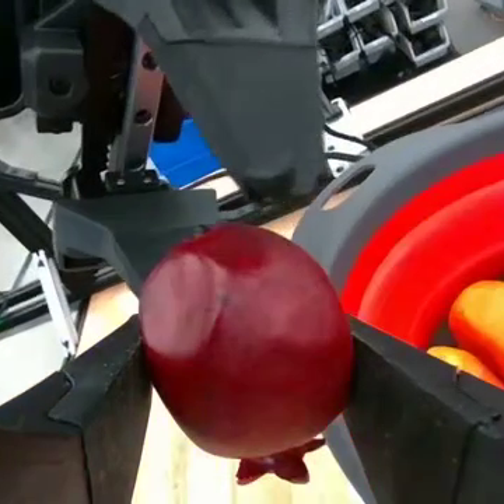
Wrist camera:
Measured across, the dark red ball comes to 4cm.
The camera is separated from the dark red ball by 8cm.
